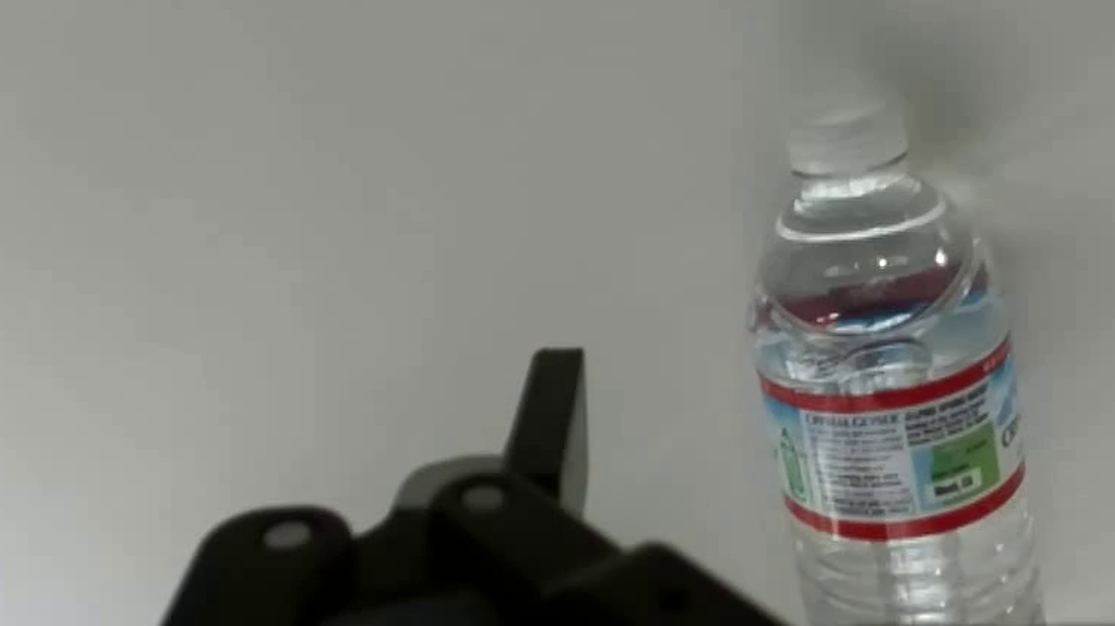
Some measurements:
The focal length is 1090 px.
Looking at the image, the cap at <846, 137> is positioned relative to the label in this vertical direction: up.
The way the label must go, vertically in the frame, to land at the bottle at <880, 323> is up.
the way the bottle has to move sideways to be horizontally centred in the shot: left.
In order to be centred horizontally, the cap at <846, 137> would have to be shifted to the left.
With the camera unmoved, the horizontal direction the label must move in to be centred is left.
